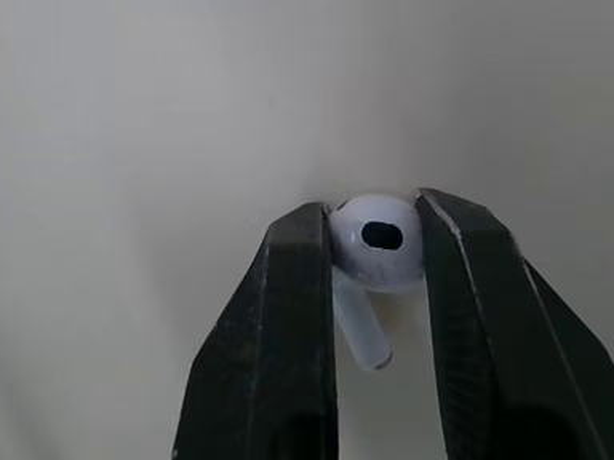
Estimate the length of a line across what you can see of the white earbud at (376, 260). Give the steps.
Physical size ≈ 2.9 cm
Endpoints: (374, 195), (381, 367)
Apparent size = √((381 − 374)² + (367 − 195)²) = 172 px
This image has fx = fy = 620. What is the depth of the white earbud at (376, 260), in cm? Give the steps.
Depth = focal length × physical size / apparent size = 620 × 2.9 / 172 = 10.5 cm
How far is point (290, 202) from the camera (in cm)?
10.3
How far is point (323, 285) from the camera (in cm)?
7.3
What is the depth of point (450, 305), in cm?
7.8
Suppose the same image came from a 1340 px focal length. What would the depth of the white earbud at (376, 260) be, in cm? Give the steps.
Depth = focal length × physical size / apparent size = 1340 × 2.9 / 172 = 22.6 cm
